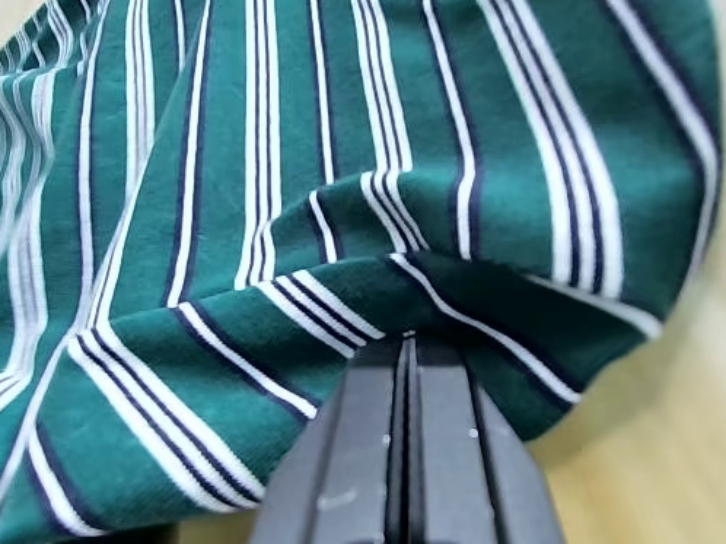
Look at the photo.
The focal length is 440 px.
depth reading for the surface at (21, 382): 0.15 m
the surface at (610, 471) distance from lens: 0.09 m
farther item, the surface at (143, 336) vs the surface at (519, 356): The surface at (143, 336)
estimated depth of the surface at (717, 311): 0.08 m
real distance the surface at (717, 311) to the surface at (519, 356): 0.04 m
